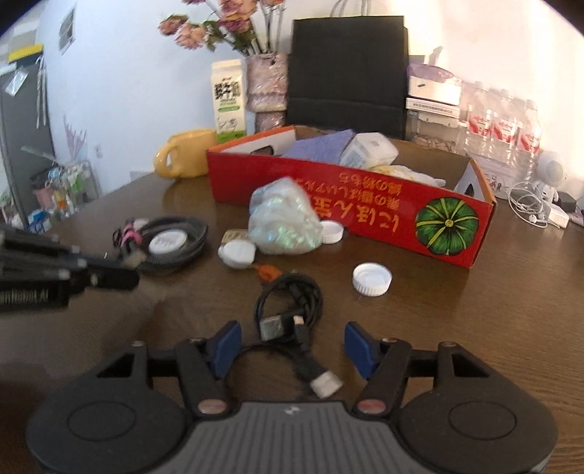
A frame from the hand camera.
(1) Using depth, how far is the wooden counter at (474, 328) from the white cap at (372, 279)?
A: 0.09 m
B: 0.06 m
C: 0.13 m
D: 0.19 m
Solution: A
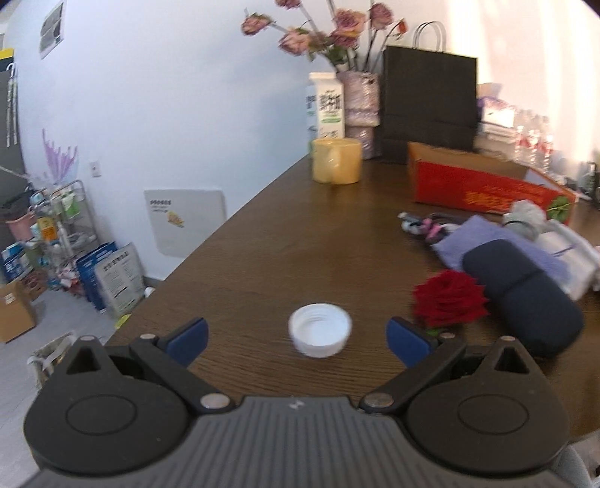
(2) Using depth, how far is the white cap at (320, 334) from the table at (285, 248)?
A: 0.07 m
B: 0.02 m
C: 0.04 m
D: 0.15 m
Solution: D
